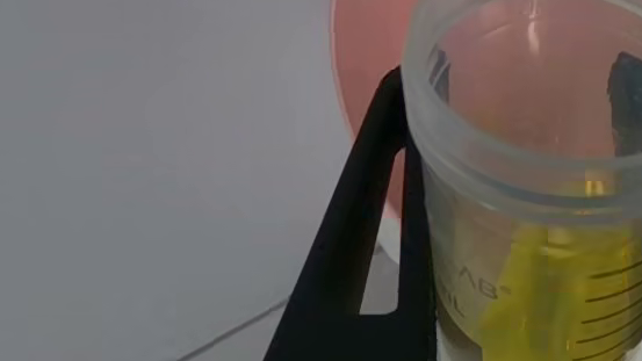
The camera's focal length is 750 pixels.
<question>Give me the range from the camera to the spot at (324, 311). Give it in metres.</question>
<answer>0.082 metres</answer>
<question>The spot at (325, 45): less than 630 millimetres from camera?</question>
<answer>Yes</answer>
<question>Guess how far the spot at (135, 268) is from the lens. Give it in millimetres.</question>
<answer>347 millimetres</answer>
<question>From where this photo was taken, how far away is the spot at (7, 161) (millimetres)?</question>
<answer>291 millimetres</answer>
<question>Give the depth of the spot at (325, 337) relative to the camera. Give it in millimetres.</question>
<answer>79 millimetres</answer>
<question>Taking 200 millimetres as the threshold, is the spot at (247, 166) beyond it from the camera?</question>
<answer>Yes</answer>
